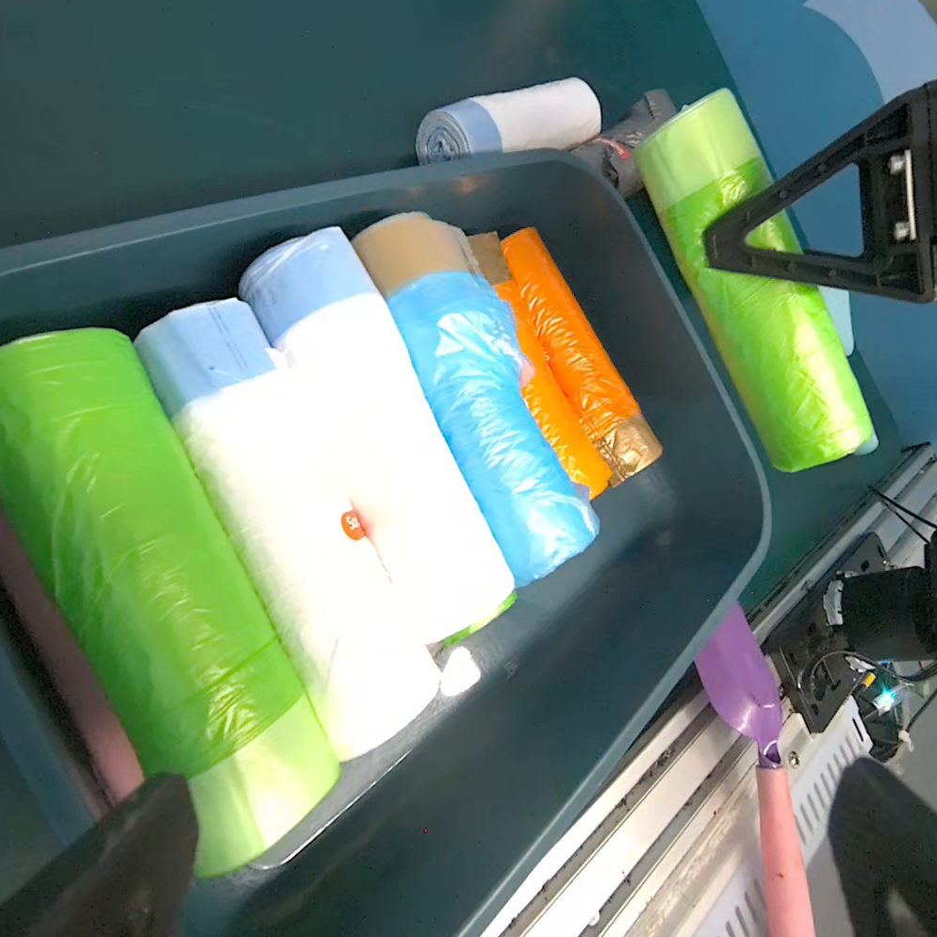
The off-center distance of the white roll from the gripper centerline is 0.6 cm to the right.
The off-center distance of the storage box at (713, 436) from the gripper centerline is 12.5 cm to the right.
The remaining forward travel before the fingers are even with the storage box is 27.8 cm.
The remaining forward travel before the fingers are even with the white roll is 35.9 cm.
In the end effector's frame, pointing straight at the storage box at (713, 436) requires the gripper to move down.
